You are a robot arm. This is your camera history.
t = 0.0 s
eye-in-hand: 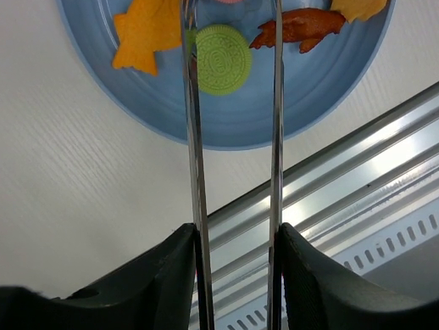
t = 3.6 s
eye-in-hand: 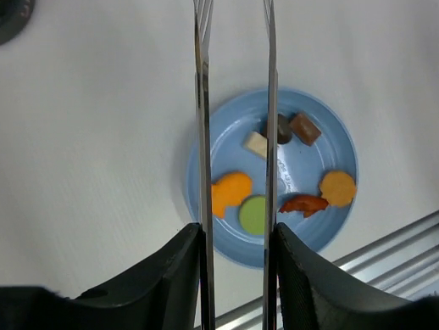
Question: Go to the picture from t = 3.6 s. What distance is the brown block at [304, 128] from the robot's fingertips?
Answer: 24.2 centimeters.

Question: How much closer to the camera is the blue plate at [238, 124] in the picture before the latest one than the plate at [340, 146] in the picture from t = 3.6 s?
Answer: 14.3 centimeters.

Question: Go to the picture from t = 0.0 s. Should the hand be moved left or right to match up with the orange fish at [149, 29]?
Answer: Left.

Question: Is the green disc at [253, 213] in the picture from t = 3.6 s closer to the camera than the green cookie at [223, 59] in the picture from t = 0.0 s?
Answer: No.

